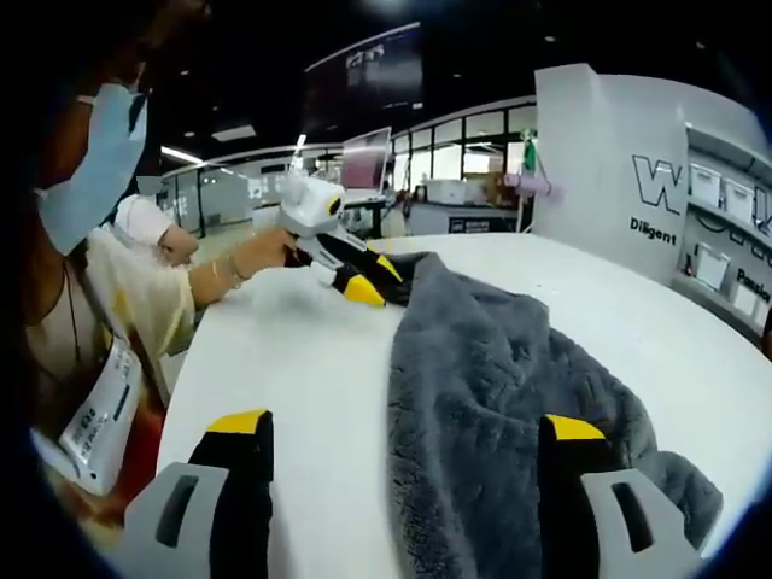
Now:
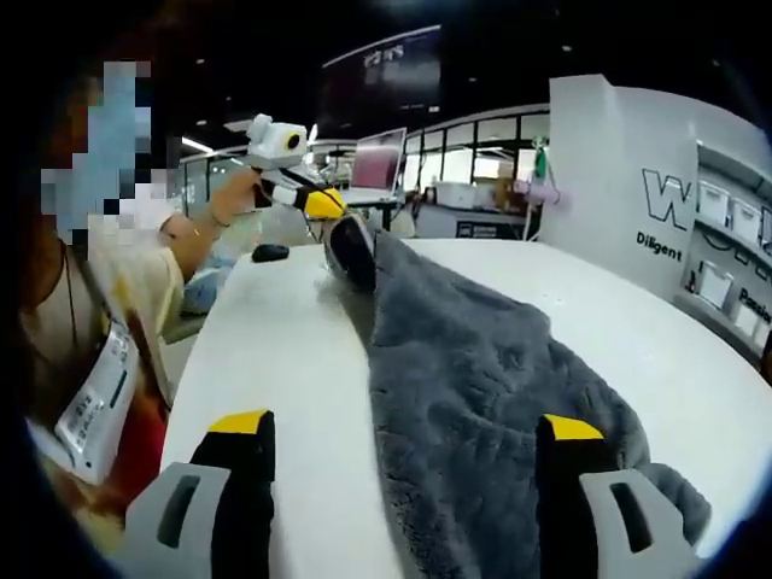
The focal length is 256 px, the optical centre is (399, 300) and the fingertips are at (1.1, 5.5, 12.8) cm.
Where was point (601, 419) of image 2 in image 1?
[603, 408]
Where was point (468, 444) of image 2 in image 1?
[469, 433]
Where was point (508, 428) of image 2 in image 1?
[509, 418]
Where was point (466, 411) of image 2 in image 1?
[470, 401]
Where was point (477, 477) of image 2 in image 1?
[478, 466]
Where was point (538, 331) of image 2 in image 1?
[539, 321]
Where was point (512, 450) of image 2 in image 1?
[514, 440]
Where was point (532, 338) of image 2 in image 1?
[535, 329]
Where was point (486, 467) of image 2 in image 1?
[488, 456]
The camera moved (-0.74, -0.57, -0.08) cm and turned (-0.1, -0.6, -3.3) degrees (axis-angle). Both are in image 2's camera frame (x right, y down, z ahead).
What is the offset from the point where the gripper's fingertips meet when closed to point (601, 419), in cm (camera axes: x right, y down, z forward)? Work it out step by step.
In image 1: (603, 408)
Lens distortion: too large to triangulate
Depth ~ 16.3 cm
Right of the camera ~ 18.8 cm
Down from the camera ~ 11.1 cm
From the fingertips = (right, down, depth) - fingertips = (18.8, 11.1, 16.3) - (1.1, 5.5, 12.8) = (17.7, 5.6, 3.5) cm
Between the fingers? no
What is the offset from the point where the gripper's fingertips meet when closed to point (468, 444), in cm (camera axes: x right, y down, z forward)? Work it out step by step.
In image 1: (469, 433)
Lens distortion: too large to triangulate
Depth ~ 16.1 cm
Right of the camera ~ 5.0 cm
Down from the camera ~ 10.5 cm
From the fingertips = (right, down, depth) - fingertips = (5.0, 10.5, 16.1) - (1.1, 5.5, 12.8) = (3.9, 5.0, 3.3) cm
Between the fingers? no
